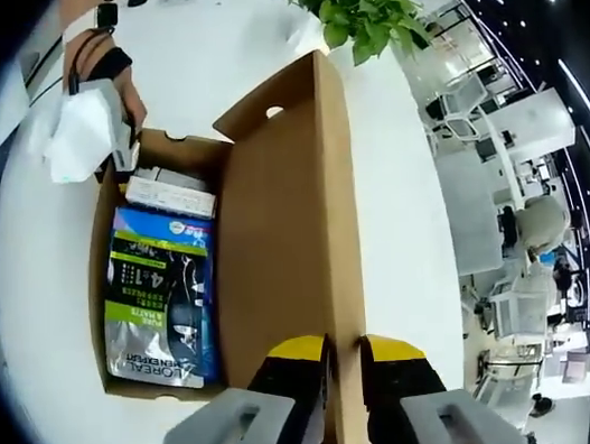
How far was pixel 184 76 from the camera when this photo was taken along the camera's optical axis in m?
0.353

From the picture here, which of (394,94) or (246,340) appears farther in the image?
(394,94)

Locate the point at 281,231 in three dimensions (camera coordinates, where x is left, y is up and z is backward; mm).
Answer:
(11, -8, -189)

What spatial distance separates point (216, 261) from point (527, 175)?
190.74 inches

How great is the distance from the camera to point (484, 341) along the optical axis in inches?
77.27

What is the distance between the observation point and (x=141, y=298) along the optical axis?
0.212 m

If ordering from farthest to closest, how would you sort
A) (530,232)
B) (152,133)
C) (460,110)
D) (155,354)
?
(460,110) > (530,232) > (152,133) > (155,354)

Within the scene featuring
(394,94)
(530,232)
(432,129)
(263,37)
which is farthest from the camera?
(432,129)

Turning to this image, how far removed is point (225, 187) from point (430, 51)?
17.716 ft

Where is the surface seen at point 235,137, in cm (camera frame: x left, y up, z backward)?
(7.4, 10.1, -26.9)

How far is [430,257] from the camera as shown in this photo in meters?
0.567

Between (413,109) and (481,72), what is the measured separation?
4826 mm

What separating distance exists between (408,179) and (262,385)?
0.644 meters

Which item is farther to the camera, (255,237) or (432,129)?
(432,129)

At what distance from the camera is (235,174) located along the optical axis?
10.21 inches

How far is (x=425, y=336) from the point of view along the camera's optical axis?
0.489 m

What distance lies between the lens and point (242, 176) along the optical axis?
247 mm

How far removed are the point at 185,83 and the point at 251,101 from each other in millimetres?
247

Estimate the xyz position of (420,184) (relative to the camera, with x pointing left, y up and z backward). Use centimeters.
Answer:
(-36.8, 11.5, -62.8)

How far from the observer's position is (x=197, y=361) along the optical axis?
21.9 cm

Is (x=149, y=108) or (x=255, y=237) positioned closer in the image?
(x=255, y=237)

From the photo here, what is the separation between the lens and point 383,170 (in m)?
0.548

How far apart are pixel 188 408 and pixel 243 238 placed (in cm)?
26.2
